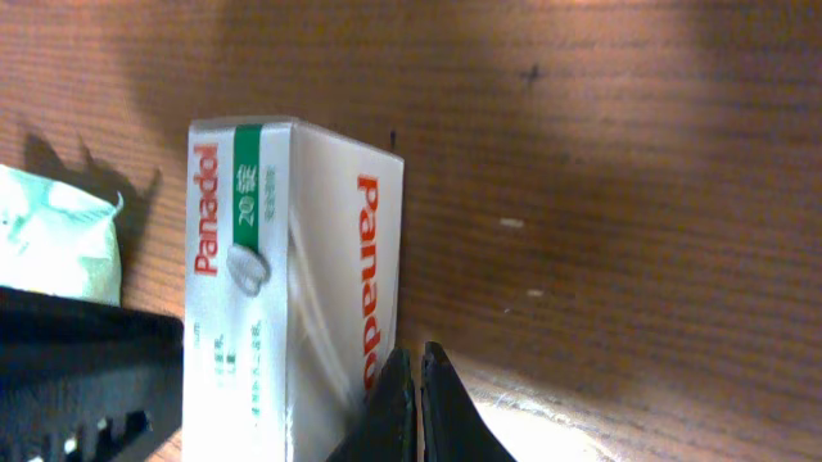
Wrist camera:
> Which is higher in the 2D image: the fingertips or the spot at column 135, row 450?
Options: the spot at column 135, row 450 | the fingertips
the fingertips
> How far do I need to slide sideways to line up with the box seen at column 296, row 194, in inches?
left by 0.7 in
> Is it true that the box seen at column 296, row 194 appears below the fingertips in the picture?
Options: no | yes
no
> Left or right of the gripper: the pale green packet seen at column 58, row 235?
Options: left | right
left
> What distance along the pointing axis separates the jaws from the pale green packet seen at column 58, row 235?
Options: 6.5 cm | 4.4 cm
4.4 cm
